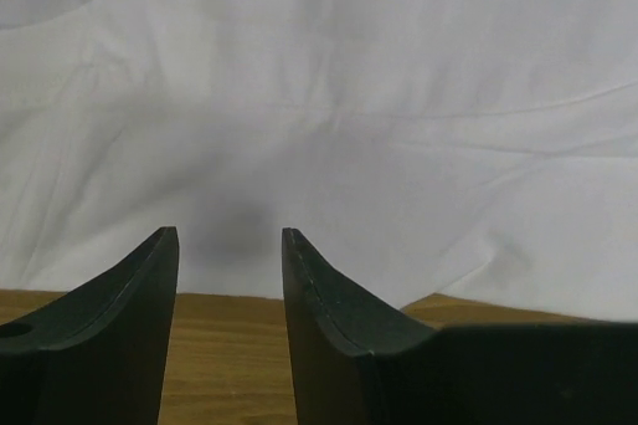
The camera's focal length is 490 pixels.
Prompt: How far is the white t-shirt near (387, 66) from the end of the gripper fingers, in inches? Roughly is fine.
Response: 3 inches

